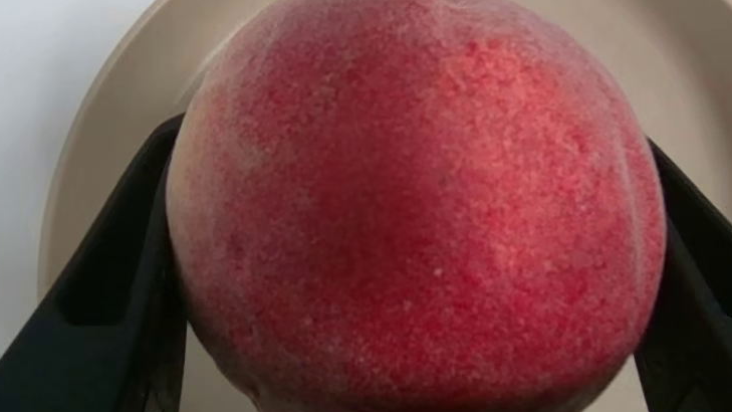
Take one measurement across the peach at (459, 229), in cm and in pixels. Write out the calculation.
Actual size ~ 6.1 cm
Edge pixels: (167, 203), (663, 248)
Size in the image = sqrt((663 - 167)**2 + (248 - 203)**2) = 498 px
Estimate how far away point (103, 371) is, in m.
0.07
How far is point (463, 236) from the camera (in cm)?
6.6
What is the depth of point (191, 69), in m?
0.21
